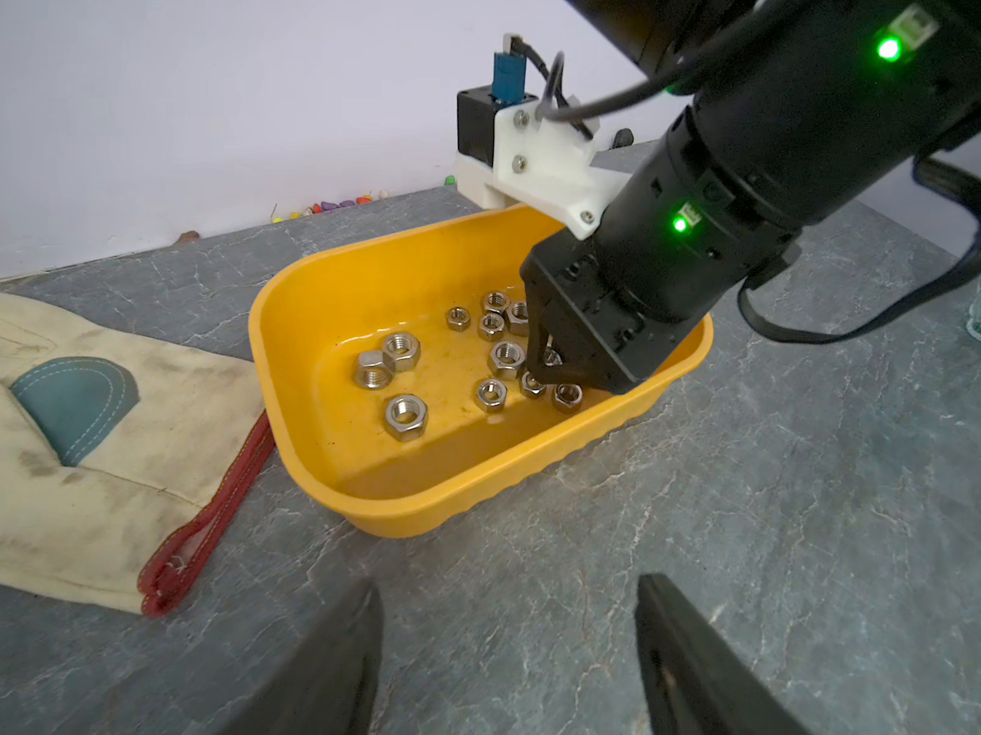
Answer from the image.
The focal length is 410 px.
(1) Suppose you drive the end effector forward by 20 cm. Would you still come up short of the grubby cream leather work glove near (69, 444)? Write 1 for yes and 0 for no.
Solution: 0
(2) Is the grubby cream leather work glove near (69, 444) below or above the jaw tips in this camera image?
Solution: In the camera image, the grubby cream leather work glove near (69, 444) is above the jaw tips.
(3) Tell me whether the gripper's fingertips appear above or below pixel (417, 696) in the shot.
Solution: In the shot, the gripper's fingertips are above pixel (417, 696).
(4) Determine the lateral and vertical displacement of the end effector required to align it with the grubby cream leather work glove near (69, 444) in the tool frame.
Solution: Go 233 mm left and 49 mm down.
